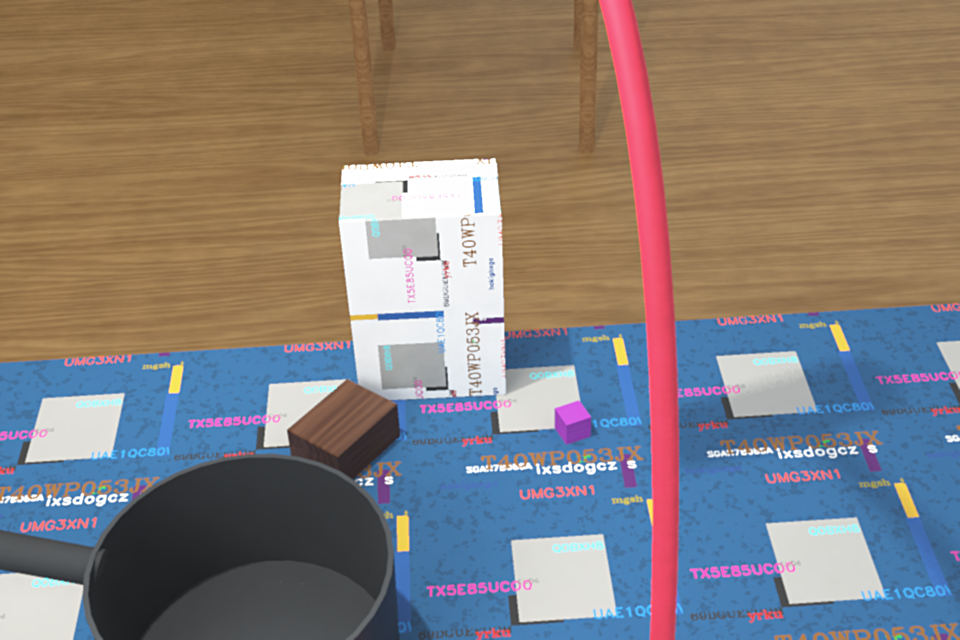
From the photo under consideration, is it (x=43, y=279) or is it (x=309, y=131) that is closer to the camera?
(x=43, y=279)

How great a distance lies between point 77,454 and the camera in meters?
0.949

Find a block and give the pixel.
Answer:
[346, 429]

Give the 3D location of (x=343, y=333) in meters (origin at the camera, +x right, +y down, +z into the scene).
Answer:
(-0.203, 0.020, 2.011)

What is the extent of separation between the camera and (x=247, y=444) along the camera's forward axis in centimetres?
95.2

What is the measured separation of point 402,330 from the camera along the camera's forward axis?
3.085ft

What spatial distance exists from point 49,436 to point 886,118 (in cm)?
184.8

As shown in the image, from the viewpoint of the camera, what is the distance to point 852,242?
7.041 ft

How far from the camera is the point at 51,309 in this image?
6.811 feet

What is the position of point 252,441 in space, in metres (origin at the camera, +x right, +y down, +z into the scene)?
(-0.160, 0.086, 0.954)

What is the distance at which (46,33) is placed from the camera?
2780 mm

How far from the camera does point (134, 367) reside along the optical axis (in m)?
1.019

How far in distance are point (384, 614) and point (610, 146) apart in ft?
5.707

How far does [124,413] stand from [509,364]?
0.283 m

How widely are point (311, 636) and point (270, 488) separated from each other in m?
0.093

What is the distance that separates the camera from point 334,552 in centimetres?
84.4

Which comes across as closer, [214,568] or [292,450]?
[214,568]

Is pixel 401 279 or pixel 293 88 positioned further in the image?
pixel 293 88
